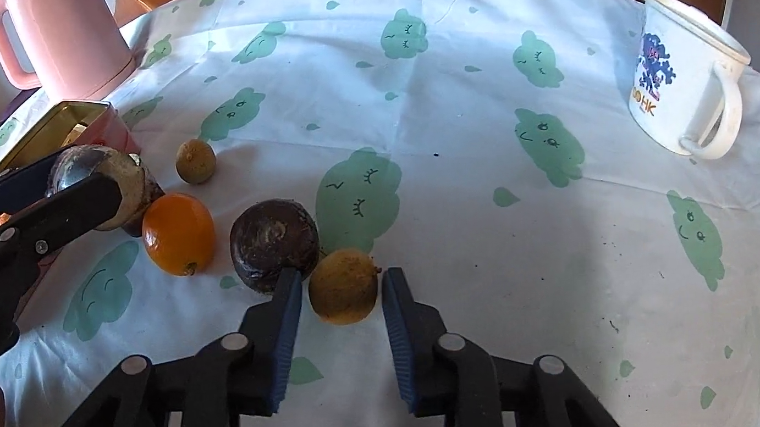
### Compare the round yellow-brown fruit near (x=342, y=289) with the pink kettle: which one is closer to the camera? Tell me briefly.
The round yellow-brown fruit, it seems.

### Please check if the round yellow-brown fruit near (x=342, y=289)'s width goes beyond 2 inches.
No.

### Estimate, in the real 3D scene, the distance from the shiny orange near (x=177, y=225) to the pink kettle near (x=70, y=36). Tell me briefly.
The distance is about 14.0 inches.

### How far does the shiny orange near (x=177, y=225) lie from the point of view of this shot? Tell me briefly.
The camera is 5.4 inches from the shiny orange near (x=177, y=225).

